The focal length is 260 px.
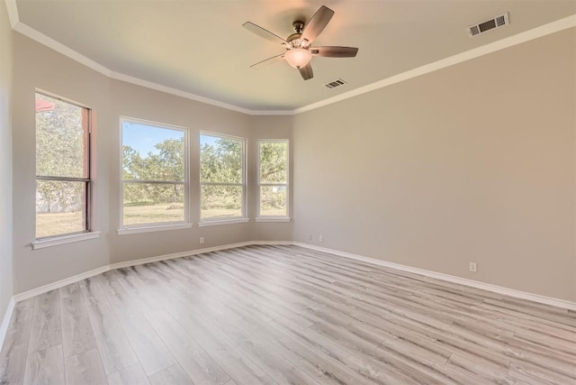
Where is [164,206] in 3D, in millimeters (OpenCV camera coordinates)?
(-2288, 266, 4723)

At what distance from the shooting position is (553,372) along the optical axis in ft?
5.90

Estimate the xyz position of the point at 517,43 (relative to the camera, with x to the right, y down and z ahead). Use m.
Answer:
(2.72, -1.77, 3.04)

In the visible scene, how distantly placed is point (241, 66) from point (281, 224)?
3.45m

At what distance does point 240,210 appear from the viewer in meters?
5.95

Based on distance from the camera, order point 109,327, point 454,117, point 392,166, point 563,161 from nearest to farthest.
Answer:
point 109,327 → point 563,161 → point 454,117 → point 392,166

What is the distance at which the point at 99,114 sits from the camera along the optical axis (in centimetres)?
387

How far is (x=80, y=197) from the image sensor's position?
371 cm

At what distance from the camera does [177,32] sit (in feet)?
9.82

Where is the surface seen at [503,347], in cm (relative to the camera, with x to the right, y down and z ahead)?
(176, 127, 209)

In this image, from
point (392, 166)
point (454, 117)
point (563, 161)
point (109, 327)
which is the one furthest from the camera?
point (392, 166)

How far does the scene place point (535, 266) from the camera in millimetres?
2969

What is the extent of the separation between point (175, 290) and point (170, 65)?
3181 millimetres

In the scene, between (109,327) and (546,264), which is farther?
(546,264)

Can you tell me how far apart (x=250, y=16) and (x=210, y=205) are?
3.66m

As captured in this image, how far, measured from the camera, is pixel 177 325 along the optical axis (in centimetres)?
240

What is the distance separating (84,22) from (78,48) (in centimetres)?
69

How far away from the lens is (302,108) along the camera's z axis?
18.7ft

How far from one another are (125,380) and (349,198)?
4.04 metres

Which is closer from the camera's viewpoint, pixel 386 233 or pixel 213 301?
pixel 213 301

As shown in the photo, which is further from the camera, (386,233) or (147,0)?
(386,233)

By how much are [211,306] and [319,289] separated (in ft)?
4.43

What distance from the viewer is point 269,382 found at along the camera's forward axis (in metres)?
1.69
